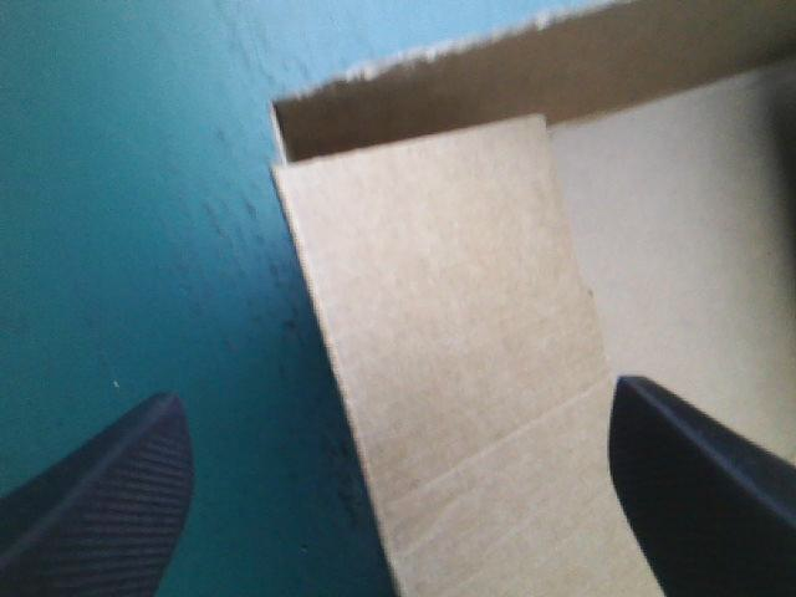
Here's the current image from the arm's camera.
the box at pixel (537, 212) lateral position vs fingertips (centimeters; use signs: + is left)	-4.4
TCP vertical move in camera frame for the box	up
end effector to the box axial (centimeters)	8.1
